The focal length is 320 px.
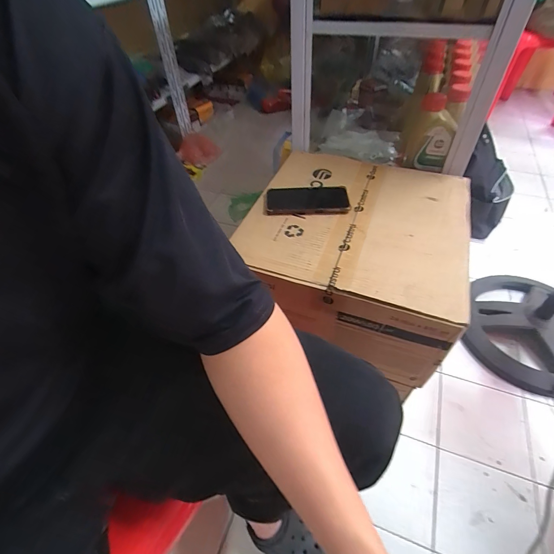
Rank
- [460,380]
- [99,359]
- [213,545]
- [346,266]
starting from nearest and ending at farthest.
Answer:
[99,359] → [346,266] → [213,545] → [460,380]

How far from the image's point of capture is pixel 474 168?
1.060 metres

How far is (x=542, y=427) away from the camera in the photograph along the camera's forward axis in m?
0.797

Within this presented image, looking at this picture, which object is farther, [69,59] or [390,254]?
[390,254]

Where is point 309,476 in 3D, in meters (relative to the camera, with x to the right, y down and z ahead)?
(0.025, 0.158, 0.251)

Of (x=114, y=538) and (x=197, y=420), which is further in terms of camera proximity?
(x=114, y=538)

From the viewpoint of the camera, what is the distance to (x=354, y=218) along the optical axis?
61.4 centimetres

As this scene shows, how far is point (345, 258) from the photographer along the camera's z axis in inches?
21.21

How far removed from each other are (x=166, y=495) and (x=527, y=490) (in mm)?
813

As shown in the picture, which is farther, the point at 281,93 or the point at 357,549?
the point at 281,93

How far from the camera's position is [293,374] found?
0.861 ft

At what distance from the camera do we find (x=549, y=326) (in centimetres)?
89.2

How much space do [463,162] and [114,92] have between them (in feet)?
2.391

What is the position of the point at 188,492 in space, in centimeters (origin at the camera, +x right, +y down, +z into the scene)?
(-9.1, 22.1, 32.5)

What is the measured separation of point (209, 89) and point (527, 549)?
2914 mm

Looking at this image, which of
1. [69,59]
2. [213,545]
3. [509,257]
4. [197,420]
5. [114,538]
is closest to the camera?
[69,59]

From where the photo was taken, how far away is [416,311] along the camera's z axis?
0.462 m

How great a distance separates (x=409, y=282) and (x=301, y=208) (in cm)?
24.6

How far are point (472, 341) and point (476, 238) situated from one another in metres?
0.506

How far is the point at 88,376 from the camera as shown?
0.872 feet

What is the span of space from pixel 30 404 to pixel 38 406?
0.013m

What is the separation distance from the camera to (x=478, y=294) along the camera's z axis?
1113 millimetres

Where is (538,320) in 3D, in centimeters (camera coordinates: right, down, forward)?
(75.0, 12.4, 91.1)
